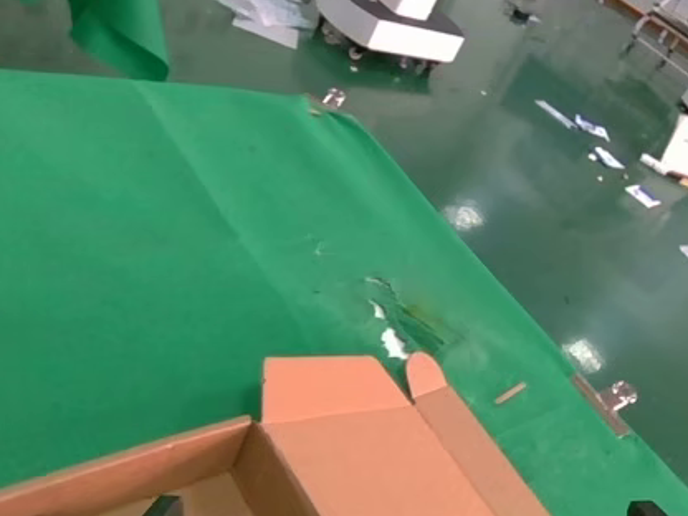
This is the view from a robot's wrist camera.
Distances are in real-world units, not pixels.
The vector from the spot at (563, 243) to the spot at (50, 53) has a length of 198 cm.
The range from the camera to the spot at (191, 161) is 68 cm.
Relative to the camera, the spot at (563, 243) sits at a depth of 257 cm.
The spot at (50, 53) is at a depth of 207 cm.
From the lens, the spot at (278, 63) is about 279 cm away.
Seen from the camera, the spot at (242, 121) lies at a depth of 78 cm.
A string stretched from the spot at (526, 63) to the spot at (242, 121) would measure 388 cm.
